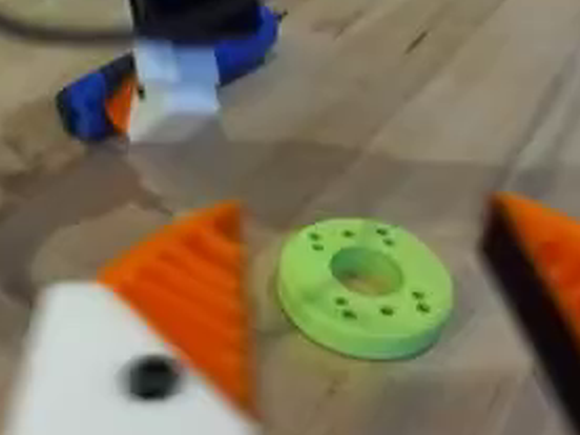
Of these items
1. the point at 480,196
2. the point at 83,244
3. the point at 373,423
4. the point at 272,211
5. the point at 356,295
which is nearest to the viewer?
the point at 373,423

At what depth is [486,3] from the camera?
29.63 inches

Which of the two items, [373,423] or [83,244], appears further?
[83,244]

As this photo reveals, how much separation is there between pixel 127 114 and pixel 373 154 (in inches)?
6.79

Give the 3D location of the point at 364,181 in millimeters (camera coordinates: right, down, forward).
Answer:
(46, -23, 500)

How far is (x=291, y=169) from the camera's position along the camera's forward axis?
0.500m

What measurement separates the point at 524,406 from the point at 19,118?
355 millimetres

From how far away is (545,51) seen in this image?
0.682 meters

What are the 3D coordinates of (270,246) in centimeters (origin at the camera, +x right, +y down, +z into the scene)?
(-1.2, 1.7, 43.9)

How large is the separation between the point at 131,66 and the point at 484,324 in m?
0.274

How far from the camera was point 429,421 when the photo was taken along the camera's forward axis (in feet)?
1.187

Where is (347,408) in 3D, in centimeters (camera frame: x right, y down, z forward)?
(2.5, 8.7, 36.0)

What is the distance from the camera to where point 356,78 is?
0.607 meters

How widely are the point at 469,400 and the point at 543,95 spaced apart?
322 mm

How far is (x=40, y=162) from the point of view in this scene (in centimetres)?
47.1

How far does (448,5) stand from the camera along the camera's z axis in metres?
0.739

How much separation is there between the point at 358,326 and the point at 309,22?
37.8cm

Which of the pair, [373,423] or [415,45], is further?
[415,45]

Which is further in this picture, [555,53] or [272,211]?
[555,53]

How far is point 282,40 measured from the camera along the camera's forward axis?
2.108 feet

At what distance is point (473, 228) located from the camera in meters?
0.477

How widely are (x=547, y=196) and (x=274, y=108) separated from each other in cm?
19.0

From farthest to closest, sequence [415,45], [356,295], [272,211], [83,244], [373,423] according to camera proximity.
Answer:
[415,45] → [272,211] → [83,244] → [356,295] → [373,423]
